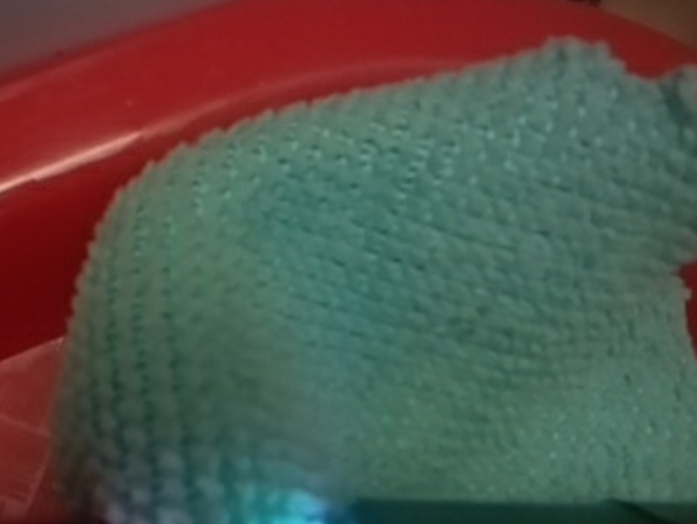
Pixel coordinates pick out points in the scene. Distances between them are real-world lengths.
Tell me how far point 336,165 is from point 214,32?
16 millimetres

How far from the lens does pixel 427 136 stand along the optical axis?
66mm

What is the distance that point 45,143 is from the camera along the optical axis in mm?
58

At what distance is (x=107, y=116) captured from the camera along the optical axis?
0.197 ft

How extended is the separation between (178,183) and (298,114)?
1.2 cm

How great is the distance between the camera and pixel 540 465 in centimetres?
7.5

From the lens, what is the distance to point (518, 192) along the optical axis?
0.067 metres

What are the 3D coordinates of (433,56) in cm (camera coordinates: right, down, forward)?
(0.8, -1.8, 6.9)

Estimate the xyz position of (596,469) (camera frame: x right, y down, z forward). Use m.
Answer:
(0.025, 0.021, 0.077)

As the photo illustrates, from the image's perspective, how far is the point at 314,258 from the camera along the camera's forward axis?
6.3cm

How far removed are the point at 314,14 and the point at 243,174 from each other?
0.017 m

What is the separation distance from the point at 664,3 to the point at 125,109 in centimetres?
6.7

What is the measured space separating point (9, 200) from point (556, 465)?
0.057 metres

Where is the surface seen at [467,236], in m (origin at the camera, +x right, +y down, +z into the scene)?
(0.010, -0.002, 0.067)

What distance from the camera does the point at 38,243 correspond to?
0.194 feet

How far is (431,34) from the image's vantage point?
0.070m

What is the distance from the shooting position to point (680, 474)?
0.080m
